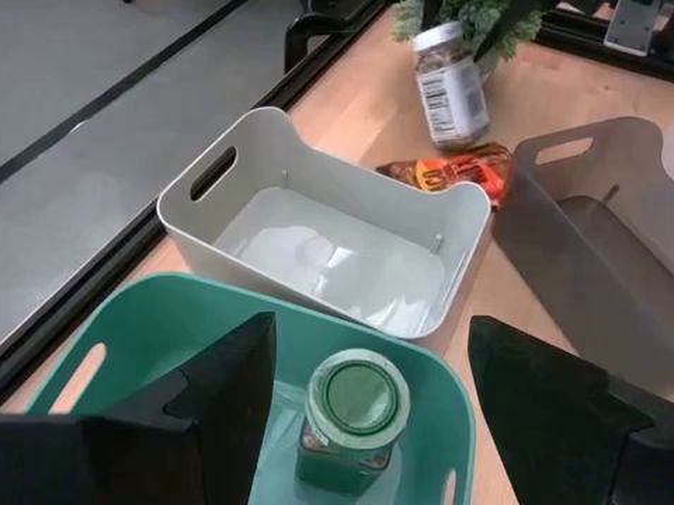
Tell me the distance from the viewpoint to the teal bin located at (120, 366).
26.5 cm

Tell me the distance from the viewpoint to the green-capped jar located at (350, 407).
19.2 cm

Tell me the distance from the viewpoint to the point at (260, 237).
38.0 cm

Tell me the distance from the viewpoint to the point at (183, 296).
26.7 cm

Tell me the distance from the viewpoint to the point at (122, 223).
142.7 cm

Tell me the distance from the viewpoint to the point at (667, 450).
5.2 cm

